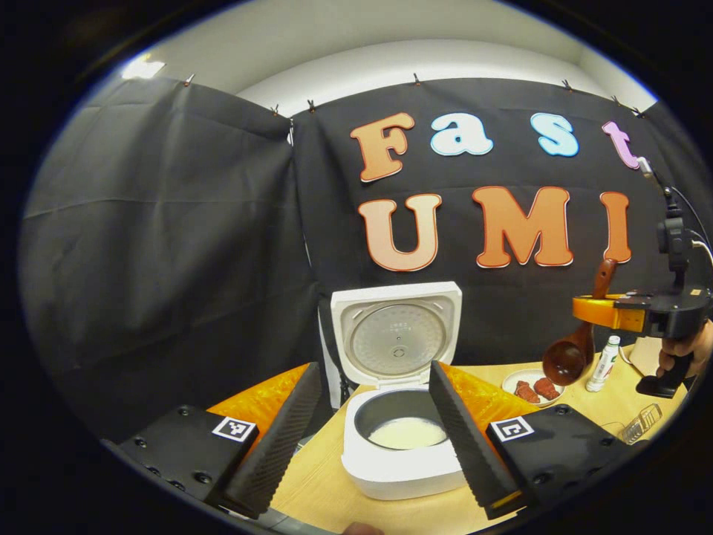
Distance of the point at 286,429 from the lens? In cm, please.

8.0 cm

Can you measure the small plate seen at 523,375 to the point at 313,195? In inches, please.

47.8 in

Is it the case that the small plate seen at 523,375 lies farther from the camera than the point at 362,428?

Yep

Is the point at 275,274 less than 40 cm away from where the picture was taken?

Nope

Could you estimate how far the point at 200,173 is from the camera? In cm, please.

63.0 cm

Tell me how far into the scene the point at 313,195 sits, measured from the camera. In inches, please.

43.1 in

